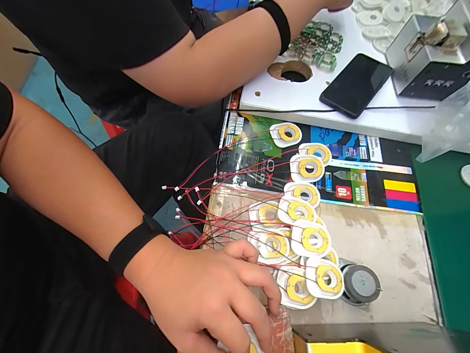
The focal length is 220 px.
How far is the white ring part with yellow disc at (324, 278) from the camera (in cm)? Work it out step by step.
Endpoints: (323, 258), (323, 298)
Physical span ≈ 5.4 cm
Span in the image = 298 - 258 = 40 px
Distance from the camera = focal length * physical span / span in the image = 220 * 5.4 / 40 = 29.7 cm
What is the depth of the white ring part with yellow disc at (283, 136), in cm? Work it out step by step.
Endpoints: (270, 134), (302, 134)
Physical span ≈ 6.0 cm
Span in the image = 302 - 270 = 32 px
Distance from the camera = focal length * physical span / span in the image = 220 * 6.0 / 32 = 41.2 cm
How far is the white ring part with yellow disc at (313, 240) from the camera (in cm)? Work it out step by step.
Endpoints: (291, 238), (330, 238)
Physical span ≈ 5.6 cm
Span in the image = 330 - 291 = 39 px
Distance from the camera = focal length * physical span / span in the image = 220 * 5.6 / 39 = 31.6 cm
